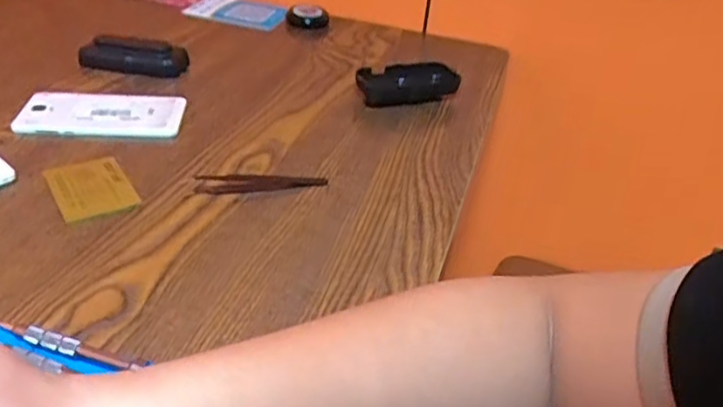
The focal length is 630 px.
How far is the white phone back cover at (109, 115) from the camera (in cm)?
58.6
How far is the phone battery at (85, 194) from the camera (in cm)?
49.3
